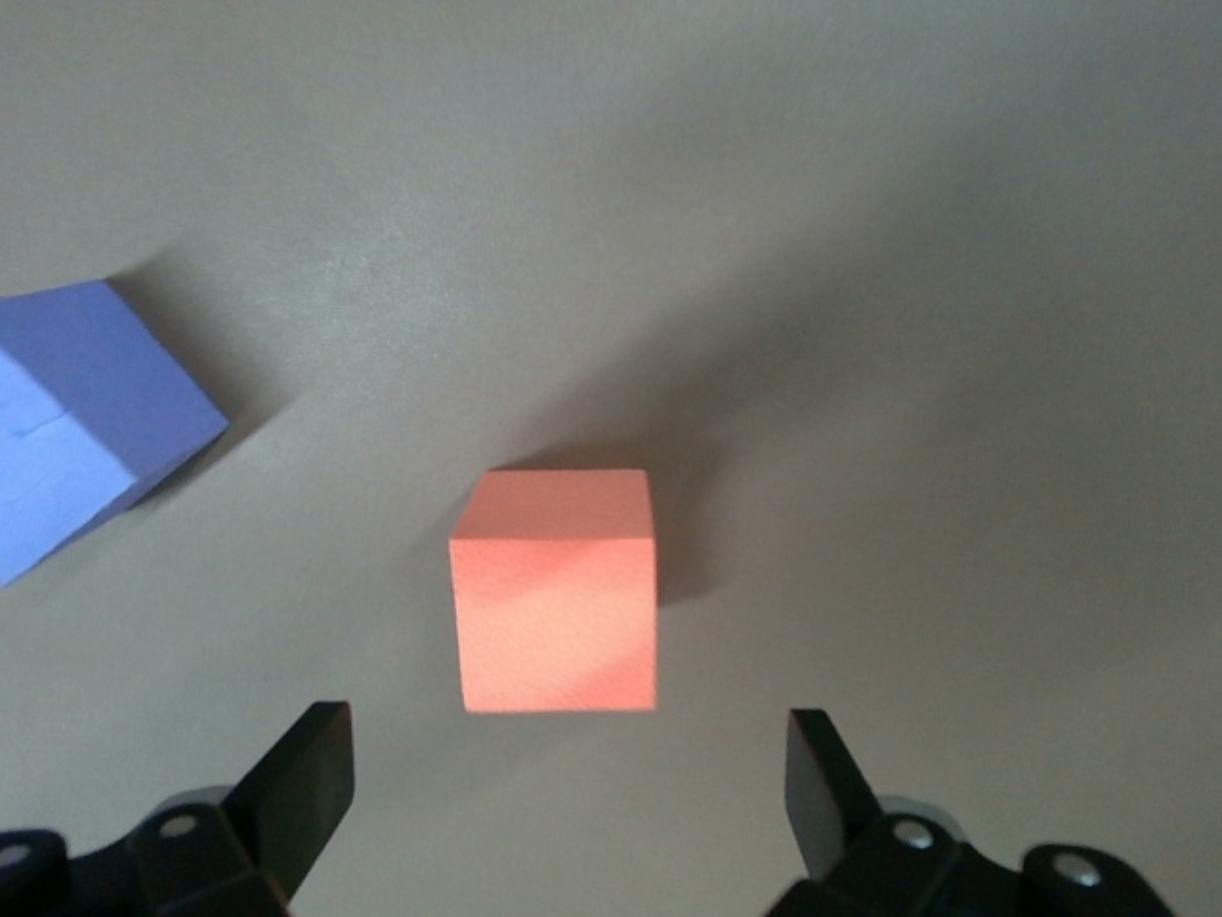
the blue block located at 104,415 distance to camera ... 210mm
the orange block located at 554,564 physical width ... 58mm
measured depth of the orange block located at 554,564 ... 210mm
